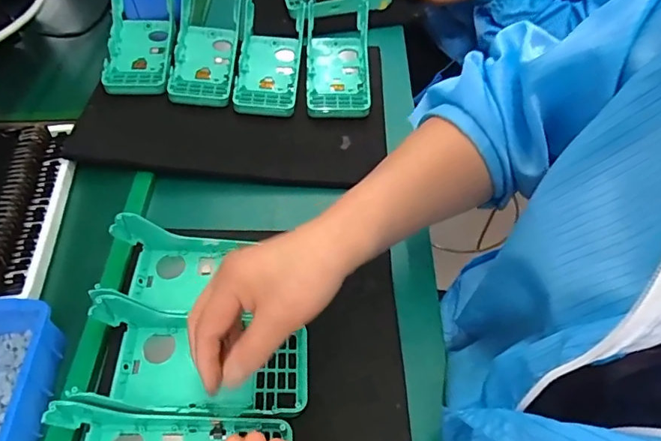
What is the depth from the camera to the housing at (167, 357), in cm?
36.1
